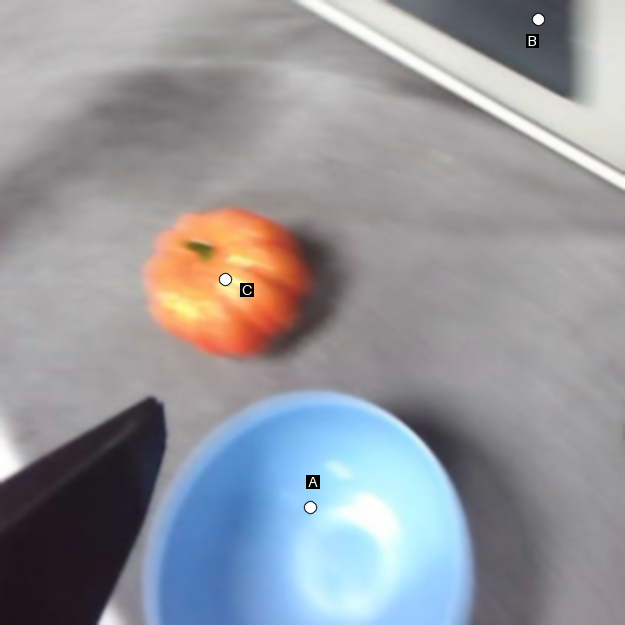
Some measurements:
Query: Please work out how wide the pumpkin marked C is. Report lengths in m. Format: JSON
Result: {"value_m": 0.089}
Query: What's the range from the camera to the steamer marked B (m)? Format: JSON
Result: {"value_m": 0.328}
